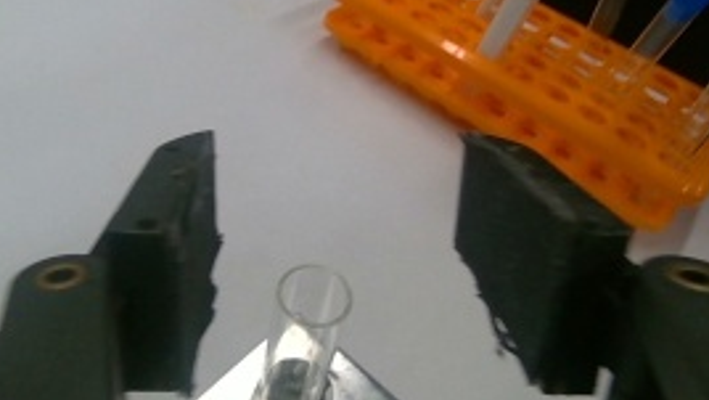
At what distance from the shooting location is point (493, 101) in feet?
1.17

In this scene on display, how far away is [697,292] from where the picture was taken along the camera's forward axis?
7.1 centimetres

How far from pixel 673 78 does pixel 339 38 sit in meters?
0.21

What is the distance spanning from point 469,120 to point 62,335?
0.32 m

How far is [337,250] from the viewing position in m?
0.27

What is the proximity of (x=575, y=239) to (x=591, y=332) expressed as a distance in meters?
0.01

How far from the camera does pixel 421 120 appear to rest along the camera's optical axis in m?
0.37

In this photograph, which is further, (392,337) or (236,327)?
(392,337)

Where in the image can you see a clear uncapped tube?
[308, 340]

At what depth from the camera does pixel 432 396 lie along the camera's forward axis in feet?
0.78

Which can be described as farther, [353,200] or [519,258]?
[353,200]

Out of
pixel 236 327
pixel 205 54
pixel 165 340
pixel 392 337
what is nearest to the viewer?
pixel 165 340

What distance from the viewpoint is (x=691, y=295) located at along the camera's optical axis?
0.07m

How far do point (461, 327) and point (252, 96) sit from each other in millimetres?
173

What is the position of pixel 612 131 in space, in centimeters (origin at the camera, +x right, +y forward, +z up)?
(13.6, 32.4, 3.7)

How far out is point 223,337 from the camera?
225 mm

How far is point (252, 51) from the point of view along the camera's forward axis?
0.37m

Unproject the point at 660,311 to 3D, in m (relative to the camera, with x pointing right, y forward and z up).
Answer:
(0.033, 0.068, -0.012)
